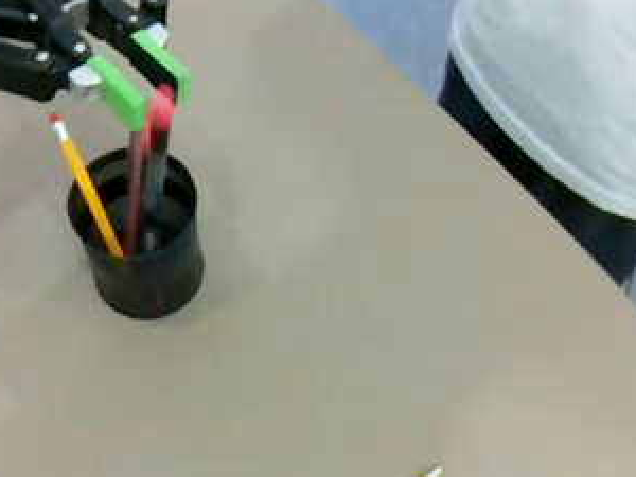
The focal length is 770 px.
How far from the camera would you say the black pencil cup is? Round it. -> 51 cm
